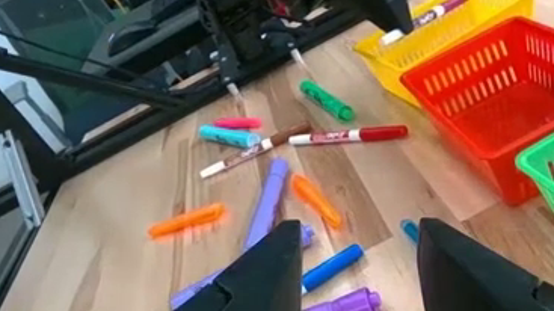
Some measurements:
How far sideways must you move the gripper to be aligned with the yellow bin @ <506, 3>? No need to be exact. Spell it out. -> right: one hundred seventy millimetres
How should the TCP move vertically in its camera image, up or down, to point straight at the yellow bin @ <506, 3>? -> up
How far forward, along the gripper's axis, is the yellow bin @ <506, 3> from the tips of the jaws? No need to be exact. Spell it out. -> three hundred ninety-six millimetres
